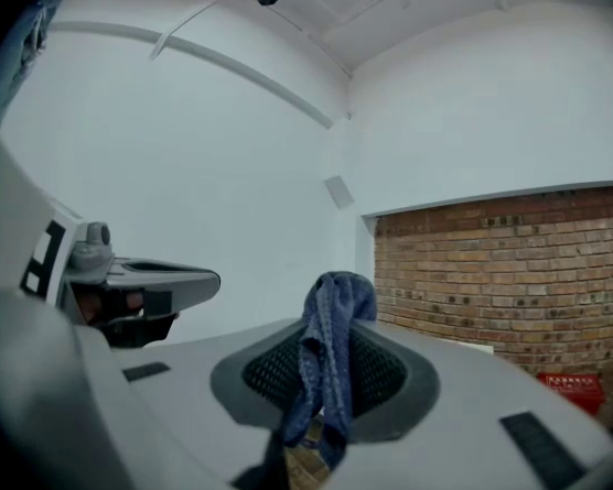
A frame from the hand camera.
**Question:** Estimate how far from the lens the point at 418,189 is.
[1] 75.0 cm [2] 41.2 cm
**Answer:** 1

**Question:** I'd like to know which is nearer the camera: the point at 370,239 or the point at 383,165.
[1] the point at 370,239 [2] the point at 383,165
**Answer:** 2

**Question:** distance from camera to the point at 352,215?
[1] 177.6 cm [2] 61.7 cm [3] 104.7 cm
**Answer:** 3

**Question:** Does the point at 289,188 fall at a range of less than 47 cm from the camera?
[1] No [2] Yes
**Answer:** 1

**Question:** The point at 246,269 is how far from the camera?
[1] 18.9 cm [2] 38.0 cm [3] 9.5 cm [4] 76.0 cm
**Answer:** 4

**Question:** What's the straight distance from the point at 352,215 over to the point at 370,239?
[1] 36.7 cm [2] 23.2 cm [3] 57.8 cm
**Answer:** 2

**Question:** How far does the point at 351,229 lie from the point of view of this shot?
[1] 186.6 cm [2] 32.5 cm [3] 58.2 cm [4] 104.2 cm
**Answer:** 4

